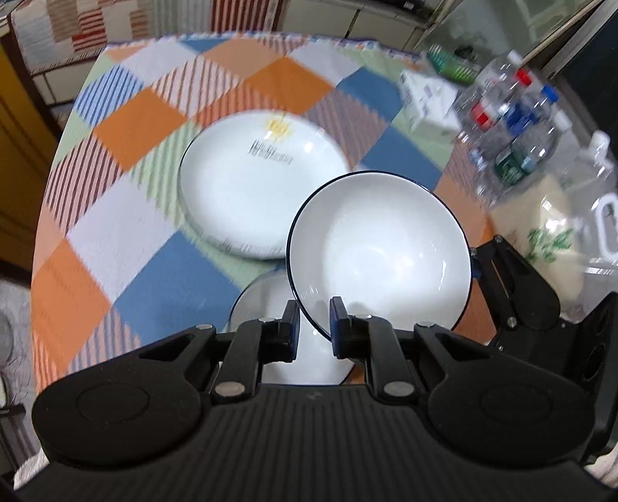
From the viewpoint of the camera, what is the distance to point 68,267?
0.872ft

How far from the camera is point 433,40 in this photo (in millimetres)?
1144

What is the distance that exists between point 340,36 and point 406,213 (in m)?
1.40

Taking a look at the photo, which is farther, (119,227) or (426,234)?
(119,227)

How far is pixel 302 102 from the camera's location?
0.45 m

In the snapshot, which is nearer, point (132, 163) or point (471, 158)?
point (132, 163)

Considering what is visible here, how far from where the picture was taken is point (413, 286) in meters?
0.19

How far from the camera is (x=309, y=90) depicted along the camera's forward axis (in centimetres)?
46.1

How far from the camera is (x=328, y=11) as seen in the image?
3.369 ft

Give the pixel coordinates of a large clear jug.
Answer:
(572, 216)

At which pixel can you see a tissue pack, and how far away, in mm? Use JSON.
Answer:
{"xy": [425, 97], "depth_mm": 456}

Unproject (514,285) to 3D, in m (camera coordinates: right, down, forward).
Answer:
(0.142, 0.034, 0.166)

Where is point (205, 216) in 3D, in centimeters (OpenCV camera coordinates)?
(-11.8, -2.4, 30.3)

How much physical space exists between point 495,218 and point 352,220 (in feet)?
1.23

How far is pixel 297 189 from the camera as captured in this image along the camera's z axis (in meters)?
0.36

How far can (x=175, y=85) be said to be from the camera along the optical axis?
399mm

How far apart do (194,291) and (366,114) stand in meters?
0.40

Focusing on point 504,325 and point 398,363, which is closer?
point 398,363

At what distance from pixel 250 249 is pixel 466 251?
208mm
